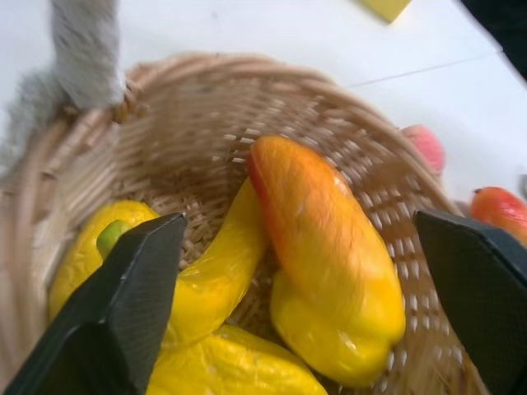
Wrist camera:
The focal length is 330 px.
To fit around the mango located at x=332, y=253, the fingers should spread 5cm.
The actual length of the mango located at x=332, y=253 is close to 12cm.
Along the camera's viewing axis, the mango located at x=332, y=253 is 14cm out.
